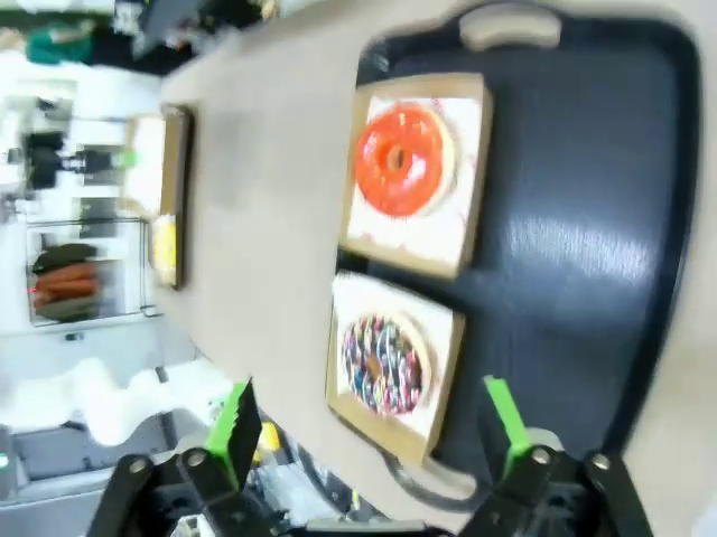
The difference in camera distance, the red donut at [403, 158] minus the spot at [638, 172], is 9 cm.
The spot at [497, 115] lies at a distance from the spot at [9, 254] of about 447 cm.
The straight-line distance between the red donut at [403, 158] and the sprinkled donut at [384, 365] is 17 cm.
